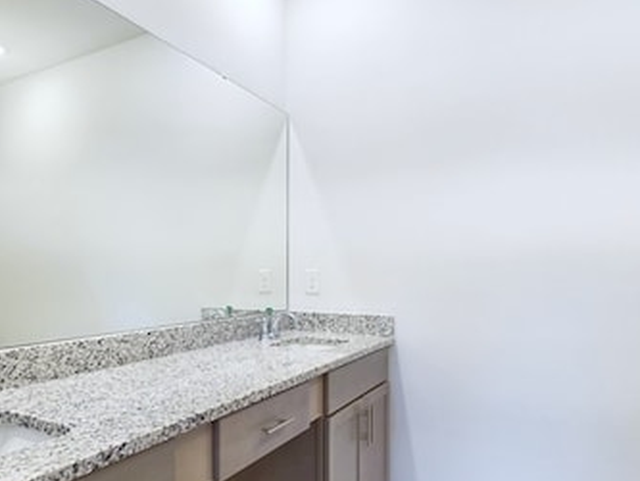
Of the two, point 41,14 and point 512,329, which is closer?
point 41,14

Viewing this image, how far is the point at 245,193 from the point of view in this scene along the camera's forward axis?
8.24ft

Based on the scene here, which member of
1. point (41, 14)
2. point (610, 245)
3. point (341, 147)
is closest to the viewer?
point (41, 14)

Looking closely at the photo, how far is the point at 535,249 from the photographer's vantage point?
7.45 feet

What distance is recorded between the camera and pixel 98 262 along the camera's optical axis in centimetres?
165

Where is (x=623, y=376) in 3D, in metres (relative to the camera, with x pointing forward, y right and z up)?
(2.15, 1.06, -0.50)

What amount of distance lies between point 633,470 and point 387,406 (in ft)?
2.86

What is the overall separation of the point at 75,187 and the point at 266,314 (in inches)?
45.1

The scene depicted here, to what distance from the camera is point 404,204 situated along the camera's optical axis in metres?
2.46

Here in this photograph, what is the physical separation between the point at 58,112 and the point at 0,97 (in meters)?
0.22

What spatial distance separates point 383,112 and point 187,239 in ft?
3.59

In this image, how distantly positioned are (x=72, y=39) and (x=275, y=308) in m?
1.55

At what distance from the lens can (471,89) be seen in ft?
7.85

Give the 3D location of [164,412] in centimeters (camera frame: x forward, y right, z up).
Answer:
(107, -35, -38)

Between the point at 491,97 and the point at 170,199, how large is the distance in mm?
1397

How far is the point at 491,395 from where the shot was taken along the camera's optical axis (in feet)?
7.61

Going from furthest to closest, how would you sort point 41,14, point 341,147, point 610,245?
point 341,147 > point 610,245 > point 41,14

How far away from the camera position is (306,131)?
2.67 meters

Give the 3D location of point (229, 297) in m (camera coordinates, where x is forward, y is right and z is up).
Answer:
(2.37, -0.44, -0.27)

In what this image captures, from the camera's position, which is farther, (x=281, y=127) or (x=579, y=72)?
(x=281, y=127)

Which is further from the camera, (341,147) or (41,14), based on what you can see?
(341,147)

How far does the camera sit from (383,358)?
2.40 meters

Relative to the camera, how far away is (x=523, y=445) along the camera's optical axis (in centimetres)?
226
